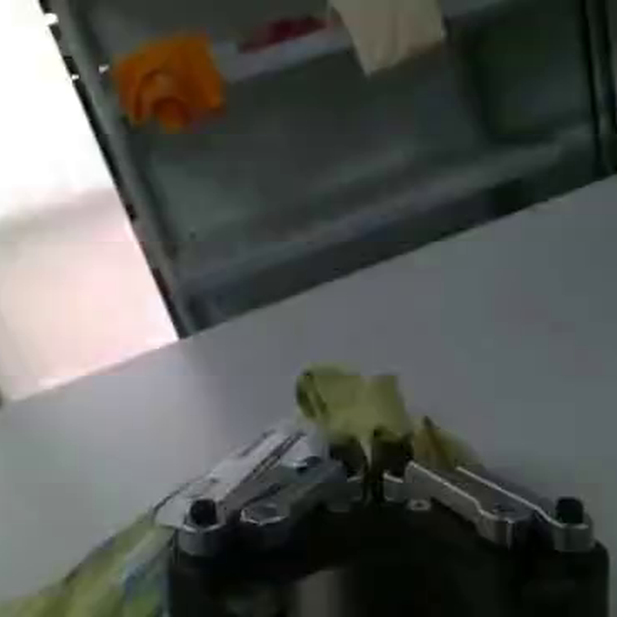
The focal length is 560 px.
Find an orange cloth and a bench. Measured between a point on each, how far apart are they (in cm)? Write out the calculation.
Orange cloth: at (170, 77), depth ≈ 99.1 cm
Bench: at (602, 317), depth ≈ 38.3 cm
Offset across the image ≈ 64.6 cm
Depth offset = 99.1 − 38.3 = 60.8 cm
Distance = √(offset across the image² + depth offset²) = √(64.6² + 60.8²) = 88.7 cm
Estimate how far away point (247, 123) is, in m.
1.41
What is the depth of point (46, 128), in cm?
148.5
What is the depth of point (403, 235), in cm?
155.0
